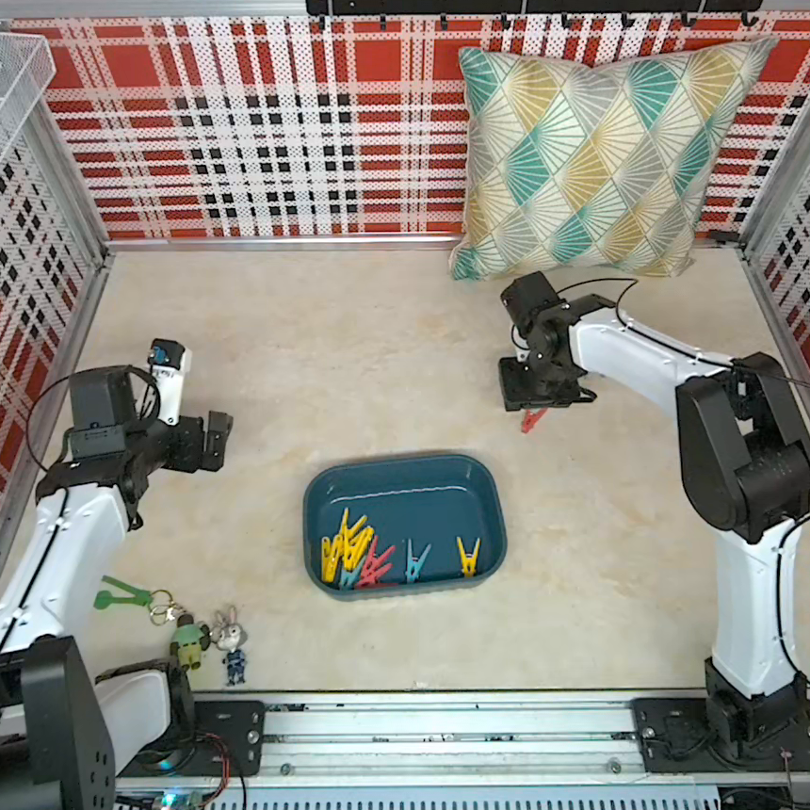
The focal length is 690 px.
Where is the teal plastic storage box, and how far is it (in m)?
(457, 494), 0.933 m
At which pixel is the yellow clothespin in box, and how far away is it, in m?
(348, 547), 0.867 m
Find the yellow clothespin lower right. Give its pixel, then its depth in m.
(468, 560), 0.866 m
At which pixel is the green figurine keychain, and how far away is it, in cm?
(193, 638), 80.7 cm
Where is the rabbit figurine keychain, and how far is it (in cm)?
(230, 637), 79.7 cm
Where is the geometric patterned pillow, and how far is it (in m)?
(603, 166), 0.956 m
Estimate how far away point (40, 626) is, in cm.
44.5
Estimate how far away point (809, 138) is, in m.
1.073
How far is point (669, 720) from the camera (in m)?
0.758
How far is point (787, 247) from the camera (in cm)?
118.5
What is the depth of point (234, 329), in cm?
112.1
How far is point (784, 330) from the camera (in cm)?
117.7
